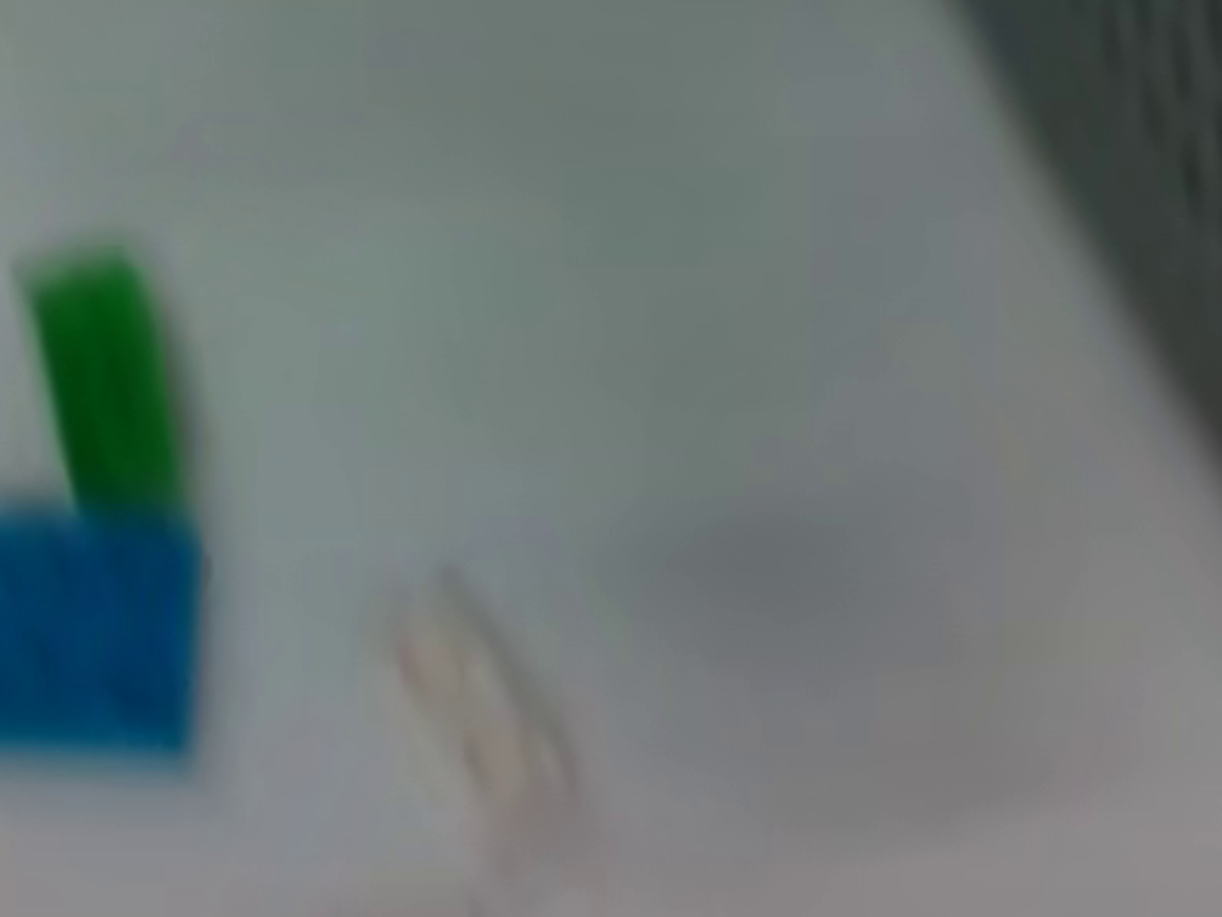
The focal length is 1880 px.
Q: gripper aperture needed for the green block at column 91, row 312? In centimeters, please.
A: 1.5cm
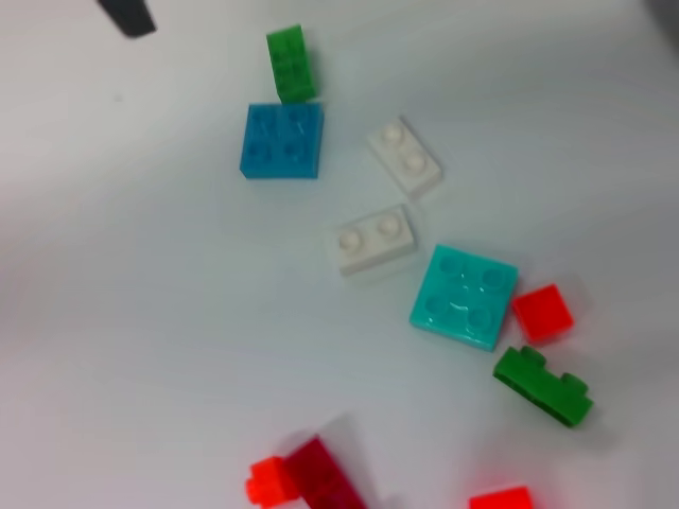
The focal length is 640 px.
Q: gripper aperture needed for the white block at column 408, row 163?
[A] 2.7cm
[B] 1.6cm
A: B
